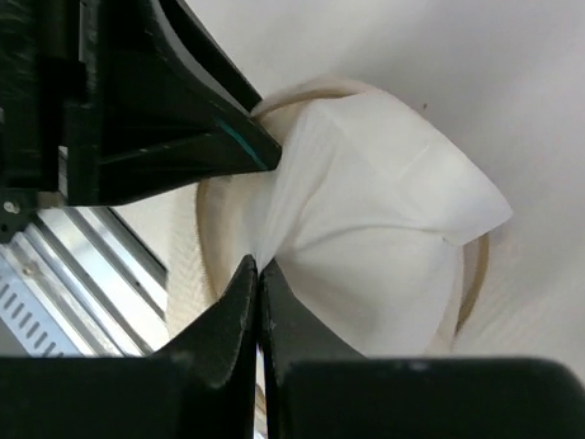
The additional distance from the camera to the spot at (36, 341), beyond the spot at (297, 353), is 12.5 inches.
The depth of the spot at (359, 128) is 5.8 inches.
Measured from the camera, the spot at (432, 407) is 1.3 inches away.
